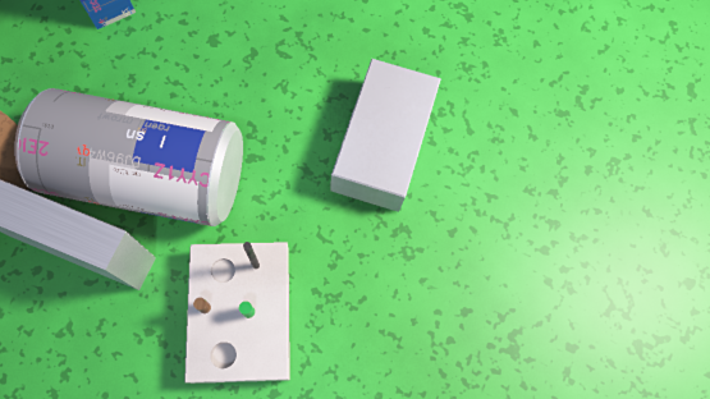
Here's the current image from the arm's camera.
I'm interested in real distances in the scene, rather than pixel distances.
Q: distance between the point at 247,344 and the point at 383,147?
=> ~14.9 centimeters
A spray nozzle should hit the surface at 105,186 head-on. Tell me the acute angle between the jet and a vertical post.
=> ~56 deg
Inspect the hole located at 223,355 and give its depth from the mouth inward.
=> ~0.9 centimeters
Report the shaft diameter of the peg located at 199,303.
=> ~0.7 centimeters
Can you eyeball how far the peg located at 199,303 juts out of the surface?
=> ~1.7 centimeters
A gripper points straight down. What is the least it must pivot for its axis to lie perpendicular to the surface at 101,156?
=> ~25 deg
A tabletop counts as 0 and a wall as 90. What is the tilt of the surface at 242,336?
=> ~0 deg
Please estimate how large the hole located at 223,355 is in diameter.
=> ~1.6 centimeters
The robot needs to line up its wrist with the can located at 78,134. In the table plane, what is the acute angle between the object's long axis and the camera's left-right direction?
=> ~10 deg
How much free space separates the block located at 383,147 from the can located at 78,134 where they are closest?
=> ~6.1 centimeters
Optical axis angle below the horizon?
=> ~71 deg
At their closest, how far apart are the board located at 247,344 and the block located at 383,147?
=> ~4.9 centimeters
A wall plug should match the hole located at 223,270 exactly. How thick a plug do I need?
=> ~1.5 centimeters
